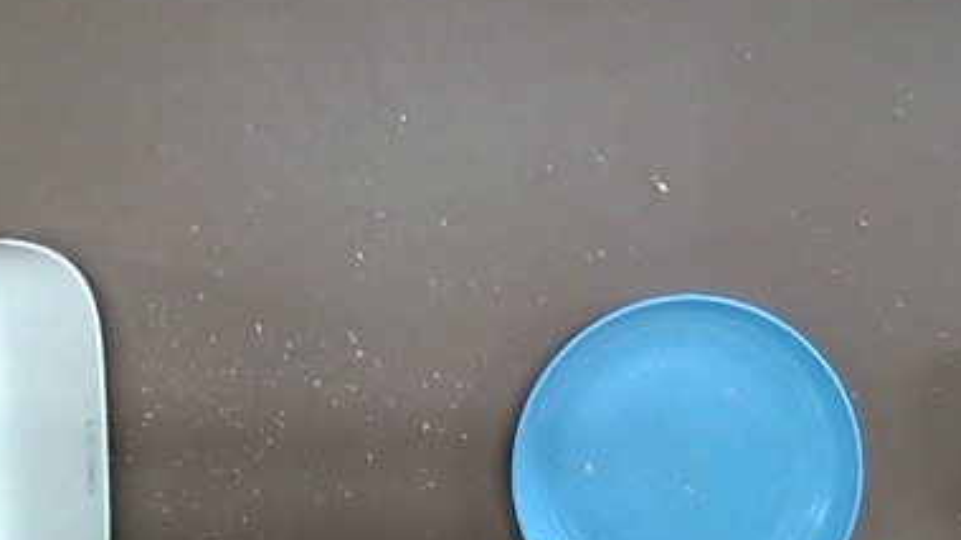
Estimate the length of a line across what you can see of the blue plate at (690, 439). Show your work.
Actual span: about 19.7 cm
Opposite edges: (513, 458), (860, 476)
Span in the image = sqrt((860 - 513)^2 + (476 - 458)^2) = 347 px
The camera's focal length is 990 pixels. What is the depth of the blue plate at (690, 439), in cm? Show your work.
Distance = focal length * actual span / span in the image = 990 * 19.7 / 347 = 56.2 cm
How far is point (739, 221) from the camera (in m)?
0.572
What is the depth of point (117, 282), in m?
0.557
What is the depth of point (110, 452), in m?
0.556
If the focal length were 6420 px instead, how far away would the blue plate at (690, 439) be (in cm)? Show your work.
Distance = focal length * actual span / span in the image = 6420 * 19.7 / 347 = 364.5 cm
